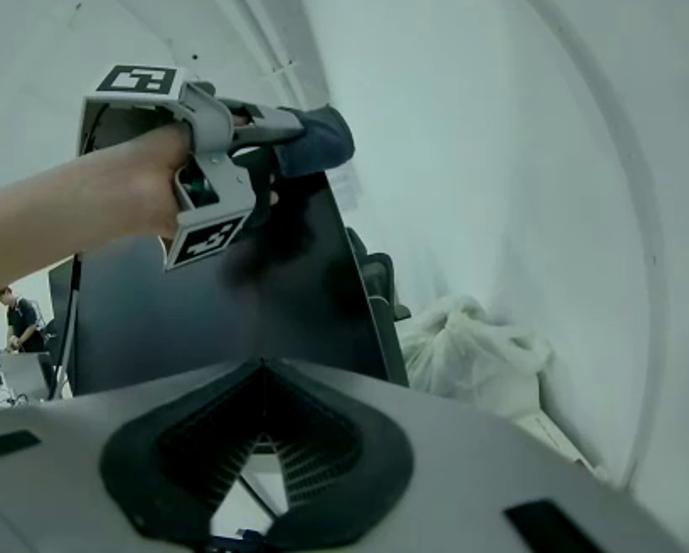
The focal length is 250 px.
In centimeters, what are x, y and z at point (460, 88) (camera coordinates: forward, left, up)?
(37.5, -22.2, 30.9)

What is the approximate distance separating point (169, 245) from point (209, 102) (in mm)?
104

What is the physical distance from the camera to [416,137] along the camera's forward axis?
0.714 metres

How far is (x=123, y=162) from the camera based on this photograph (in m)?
0.099

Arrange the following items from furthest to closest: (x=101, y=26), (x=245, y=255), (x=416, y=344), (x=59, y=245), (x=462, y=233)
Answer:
(x=101, y=26) > (x=462, y=233) > (x=416, y=344) > (x=245, y=255) > (x=59, y=245)

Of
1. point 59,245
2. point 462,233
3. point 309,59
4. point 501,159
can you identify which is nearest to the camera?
point 59,245

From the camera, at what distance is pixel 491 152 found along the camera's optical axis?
0.390 metres

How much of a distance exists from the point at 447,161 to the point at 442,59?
24.3 cm

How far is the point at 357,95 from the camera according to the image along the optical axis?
123.1cm

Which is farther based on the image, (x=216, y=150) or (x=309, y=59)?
(x=309, y=59)

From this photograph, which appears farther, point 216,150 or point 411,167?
point 411,167

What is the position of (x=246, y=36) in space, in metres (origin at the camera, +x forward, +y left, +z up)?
(1.283, 0.611, 1.773)

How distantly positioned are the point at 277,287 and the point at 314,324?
59mm

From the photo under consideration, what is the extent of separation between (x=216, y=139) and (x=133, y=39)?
270.0 centimetres

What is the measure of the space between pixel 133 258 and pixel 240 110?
286mm

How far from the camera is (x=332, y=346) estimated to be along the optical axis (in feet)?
0.938

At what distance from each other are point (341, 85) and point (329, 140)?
1.783 m

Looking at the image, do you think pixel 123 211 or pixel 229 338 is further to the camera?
pixel 229 338

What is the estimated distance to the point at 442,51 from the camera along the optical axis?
356mm

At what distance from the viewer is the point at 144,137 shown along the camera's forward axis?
109 millimetres

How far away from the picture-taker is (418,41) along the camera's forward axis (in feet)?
1.329

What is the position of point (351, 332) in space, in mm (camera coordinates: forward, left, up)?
(284, -8, -61)

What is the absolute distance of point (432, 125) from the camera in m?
0.572
